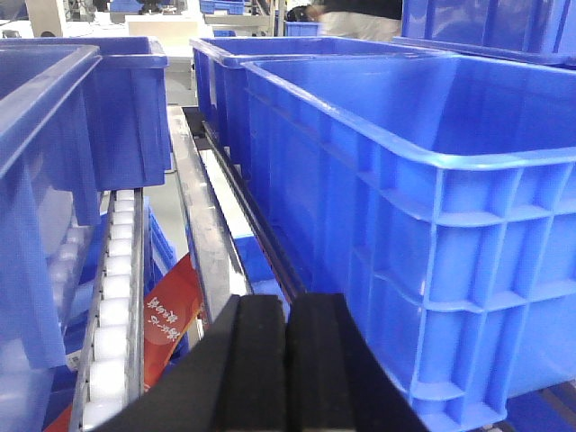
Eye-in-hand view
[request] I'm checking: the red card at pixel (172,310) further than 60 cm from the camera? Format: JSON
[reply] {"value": true}
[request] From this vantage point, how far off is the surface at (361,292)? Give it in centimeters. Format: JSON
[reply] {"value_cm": 28.5}
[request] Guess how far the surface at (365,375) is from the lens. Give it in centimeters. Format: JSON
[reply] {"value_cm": 8.1}
